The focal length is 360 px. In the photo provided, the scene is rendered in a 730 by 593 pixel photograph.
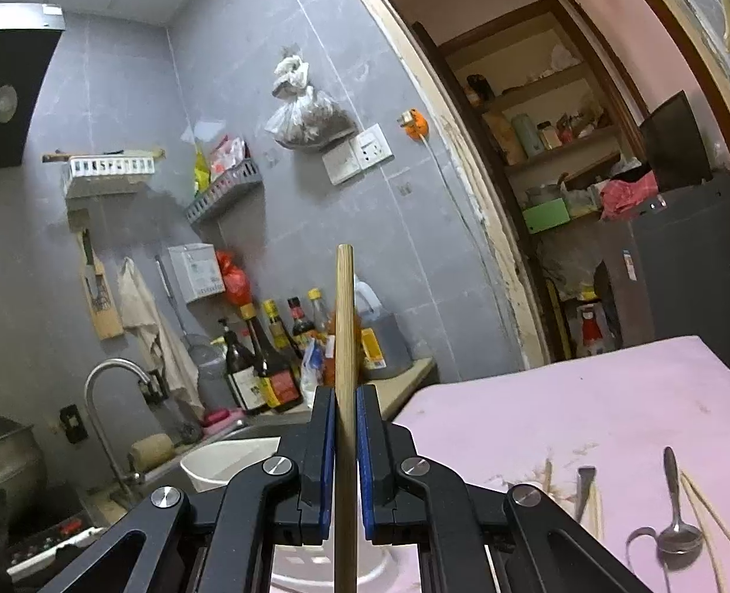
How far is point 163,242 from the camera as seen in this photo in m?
0.91

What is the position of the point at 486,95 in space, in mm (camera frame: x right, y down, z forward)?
(703, -1132, 1728)

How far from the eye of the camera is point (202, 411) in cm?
80.3

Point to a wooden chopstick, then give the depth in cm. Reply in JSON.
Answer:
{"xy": [344, 322], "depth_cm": 13.7}

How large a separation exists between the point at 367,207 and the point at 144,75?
1007mm

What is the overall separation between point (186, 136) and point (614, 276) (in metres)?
1.67

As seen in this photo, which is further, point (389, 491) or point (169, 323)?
point (169, 323)

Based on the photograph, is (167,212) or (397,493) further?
(167,212)

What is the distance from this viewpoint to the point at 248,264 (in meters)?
1.06

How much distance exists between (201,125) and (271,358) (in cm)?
84.5

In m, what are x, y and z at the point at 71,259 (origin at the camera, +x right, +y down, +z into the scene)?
(-0.711, -0.096, 0.662)

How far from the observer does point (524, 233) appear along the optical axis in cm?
139.0

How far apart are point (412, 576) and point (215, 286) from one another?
0.89 meters

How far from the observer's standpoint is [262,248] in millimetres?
1018

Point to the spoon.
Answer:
(675, 510)

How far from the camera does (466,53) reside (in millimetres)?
1734

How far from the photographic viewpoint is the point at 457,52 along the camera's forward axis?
1732mm

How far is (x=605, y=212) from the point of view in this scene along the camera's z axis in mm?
1408

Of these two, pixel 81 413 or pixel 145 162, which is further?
pixel 145 162
